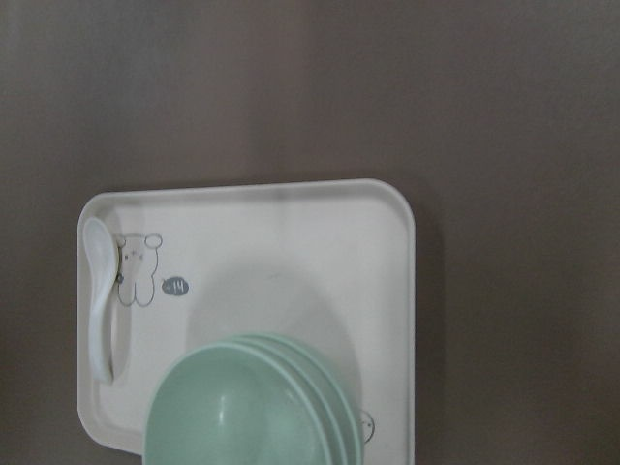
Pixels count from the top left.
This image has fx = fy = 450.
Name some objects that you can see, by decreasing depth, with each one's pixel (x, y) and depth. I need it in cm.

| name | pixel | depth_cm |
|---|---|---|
| white spoon | [101, 249] | 39.5 |
| white tray | [327, 265] | 32.6 |
| green bowl | [226, 402] | 32.0 |
| green bowl | [318, 370] | 29.7 |
| green bowl | [321, 387] | 27.8 |

